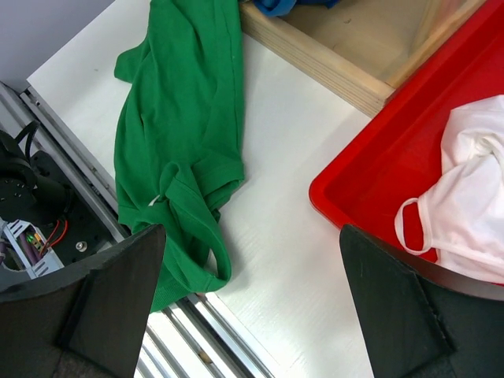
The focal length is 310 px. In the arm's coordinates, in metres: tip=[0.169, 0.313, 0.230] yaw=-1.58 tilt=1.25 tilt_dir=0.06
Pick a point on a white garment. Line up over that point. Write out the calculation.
White garment: at (461, 210)
Spot straight below the gripper: (295, 278)
Error right in the image ≈ 0.169 m
Error up in the image ≈ 0.056 m
Image right, in the arm's axes = (cos(yaw), sin(yaw)) = (cos(-1.58), sin(-1.58)) = (-0.009, -1.000)
Image up, in the arm's axes = (-sin(yaw), cos(yaw)) = (1.000, -0.009)
Move = error right × image right + error up × image up = 0.169 × (-0.009, -1.000) + 0.056 × (1.000, -0.009) = (0.054, -0.170) m
New position = tip + move = (0.169, 0.313) + (0.054, -0.170) = (0.223, 0.143) m
Distance to move = √(0.054² + (-0.170)²) = 0.178 m
Lined up already (within 0.02 m)? 0.178 ≥ 0.02, so no
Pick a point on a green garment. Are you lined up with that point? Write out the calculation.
Green garment: at (181, 118)
Spot straight below the gripper: (295, 278)
Error right in the image ≈ -0.148 m
Error up in the image ≈ 0.223 m
Image right, in the arm's axes = (cos(yaw), sin(yaw)) = (cos(-1.58), sin(-1.58)) = (-0.009, -1.000)
Image up, in the arm's axes = (-sin(yaw), cos(yaw)) = (1.000, -0.009)
Move = error right × image right + error up × image up = -0.148 × (-0.009, -1.000) + 0.223 × (1.000, -0.009) = (0.224, 0.146) m
New position = tip + move = (0.169, 0.313) + (0.224, 0.146) = (0.393, 0.459) m
Distance to move = √(0.224² + 0.146²) = 0.267 m
Lined up (within 0.02 m)? 0.267 ≥ 0.02, so no
